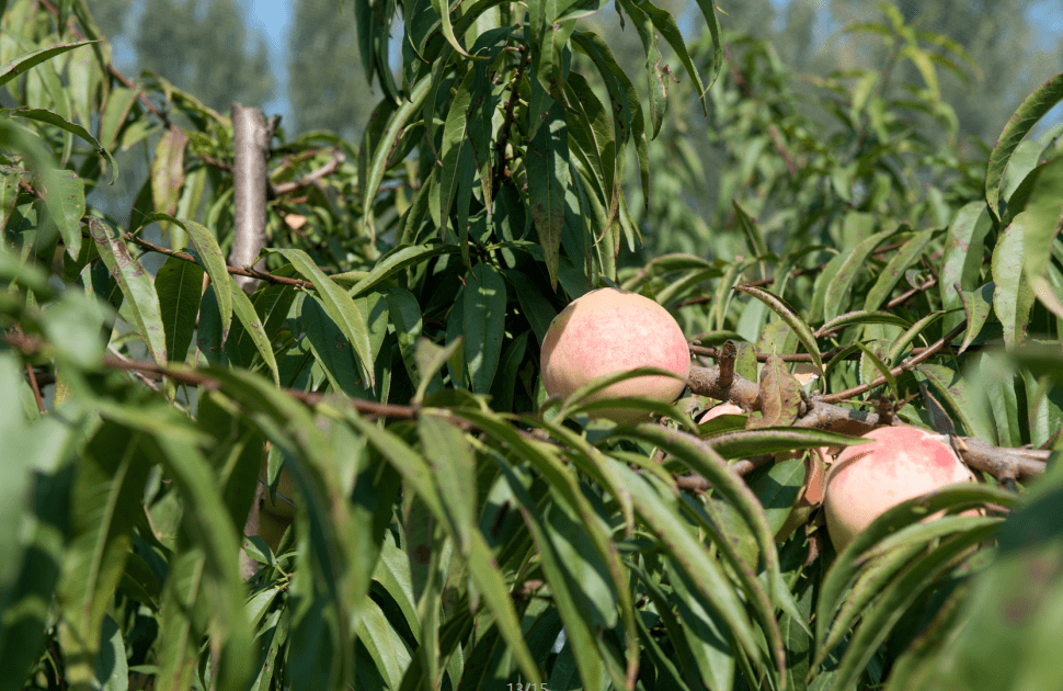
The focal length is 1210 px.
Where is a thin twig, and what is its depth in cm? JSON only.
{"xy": [229, 270], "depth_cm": 66.9}
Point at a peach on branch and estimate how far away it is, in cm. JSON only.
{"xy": [886, 477], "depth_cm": 54.9}
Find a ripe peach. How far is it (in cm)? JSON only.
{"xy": [614, 349], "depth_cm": 61.3}
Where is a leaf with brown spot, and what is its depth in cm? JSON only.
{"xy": [777, 395], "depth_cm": 59.2}
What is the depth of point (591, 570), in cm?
45.7
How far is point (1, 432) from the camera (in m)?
0.368
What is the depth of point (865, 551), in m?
0.474
